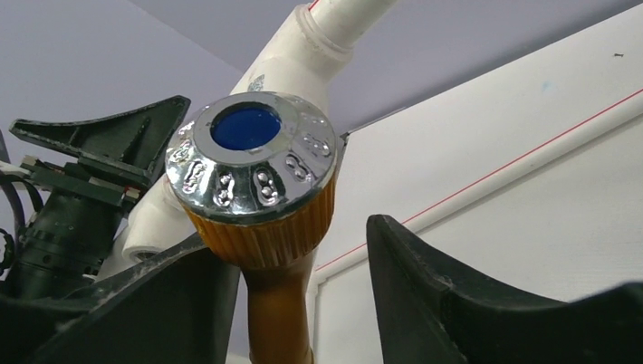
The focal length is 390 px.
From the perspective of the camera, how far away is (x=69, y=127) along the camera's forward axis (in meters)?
0.279

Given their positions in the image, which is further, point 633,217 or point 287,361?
point 633,217

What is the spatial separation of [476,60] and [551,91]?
140mm

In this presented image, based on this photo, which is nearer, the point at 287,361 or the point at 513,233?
the point at 287,361

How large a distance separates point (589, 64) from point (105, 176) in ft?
1.799

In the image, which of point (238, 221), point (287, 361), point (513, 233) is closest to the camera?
point (238, 221)

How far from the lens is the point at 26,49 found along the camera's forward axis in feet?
1.963

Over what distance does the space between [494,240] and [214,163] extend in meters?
0.471

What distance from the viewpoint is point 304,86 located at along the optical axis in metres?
0.171

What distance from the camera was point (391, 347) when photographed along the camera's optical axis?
11.4 cm

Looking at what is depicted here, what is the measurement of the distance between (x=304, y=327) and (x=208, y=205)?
0.057 meters

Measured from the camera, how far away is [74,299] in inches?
2.71

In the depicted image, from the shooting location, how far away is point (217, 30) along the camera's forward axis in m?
0.724

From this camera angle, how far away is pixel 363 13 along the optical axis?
0.521 feet

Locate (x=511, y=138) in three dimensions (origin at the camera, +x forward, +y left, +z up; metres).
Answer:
(0.526, -0.254, 0.059)

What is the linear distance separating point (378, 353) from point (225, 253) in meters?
0.511

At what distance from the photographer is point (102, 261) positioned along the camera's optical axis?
0.303 m

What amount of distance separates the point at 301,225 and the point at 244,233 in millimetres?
12

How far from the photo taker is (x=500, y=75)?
23.46 inches

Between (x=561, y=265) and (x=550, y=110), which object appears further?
(x=550, y=110)

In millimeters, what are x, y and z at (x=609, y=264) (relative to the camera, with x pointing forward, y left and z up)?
(375, -273, -79)

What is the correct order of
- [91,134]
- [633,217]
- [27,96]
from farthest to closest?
[27,96] > [633,217] > [91,134]

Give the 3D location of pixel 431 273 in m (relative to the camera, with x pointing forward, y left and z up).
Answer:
(0.090, -0.025, -0.021)
